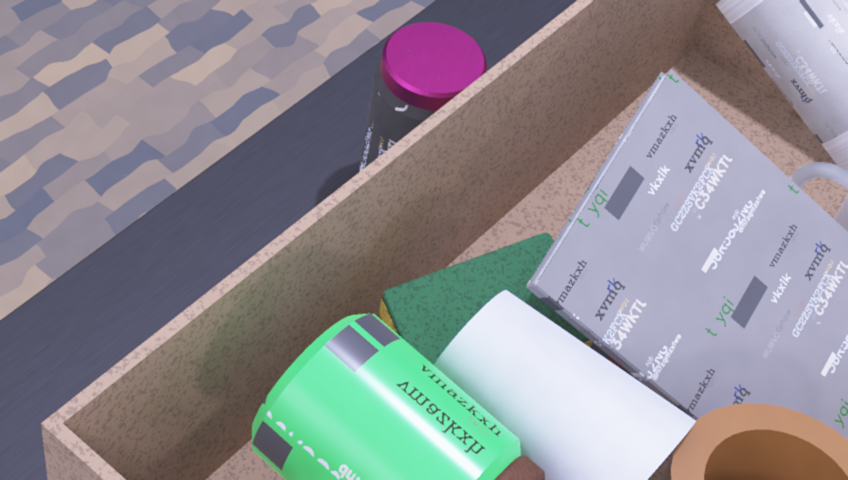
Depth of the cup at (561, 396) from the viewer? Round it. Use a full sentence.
In camera coordinates, the cup at (561, 396) has a depth of 70 centimetres.
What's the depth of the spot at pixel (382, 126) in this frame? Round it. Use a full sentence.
Along the camera's viewing axis, the spot at pixel (382, 126) is 89 centimetres out.
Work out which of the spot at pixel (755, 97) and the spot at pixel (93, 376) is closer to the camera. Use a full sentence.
For the spot at pixel (755, 97) versus the spot at pixel (93, 376), closer to the camera is the spot at pixel (93, 376).
